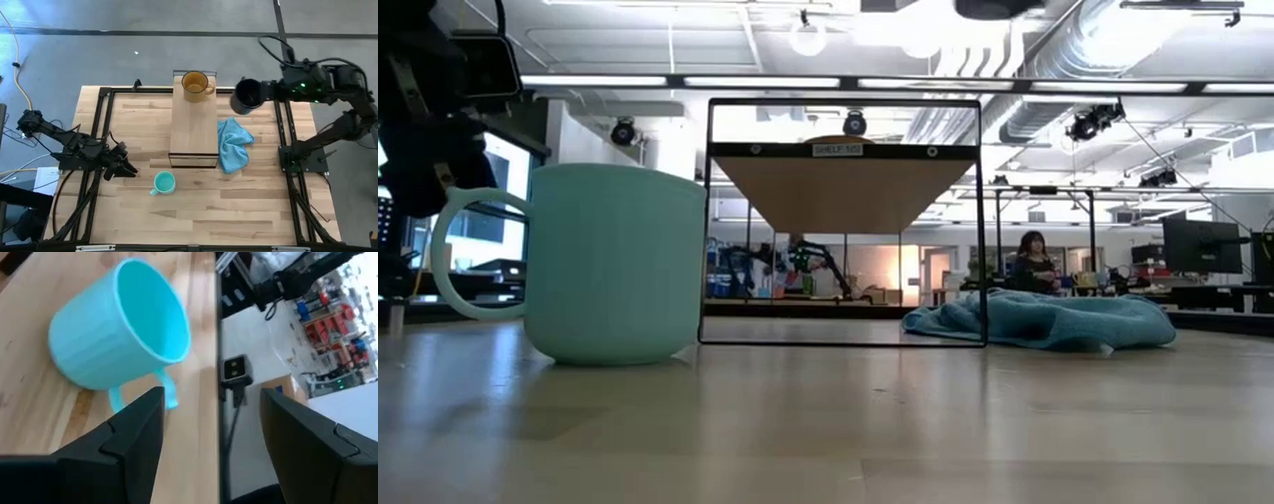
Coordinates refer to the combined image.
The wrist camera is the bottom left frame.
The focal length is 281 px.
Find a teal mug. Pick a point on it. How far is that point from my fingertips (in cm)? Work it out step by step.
Where the fingertips would meet: at (217, 401), depth ≈ 11.0 cm
Teal mug: at (121, 325), depth ≈ 18.2 cm
Ahead = object depth - fingertip depth = 18.2 - 11.0 = 7.2 cm
Right of the fingertips ≈ -5.6 cm
Down from the fingertips ≈ -3.7 cm
Total distance = sqrt(ahead^2 + right^2 + down^2) = sqrt(7.2^2 + (-5.6)^2 + (-3.7)^2) = 9.8 cm
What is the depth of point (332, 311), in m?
4.248
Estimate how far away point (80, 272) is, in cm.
29.6
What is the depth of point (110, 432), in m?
0.070
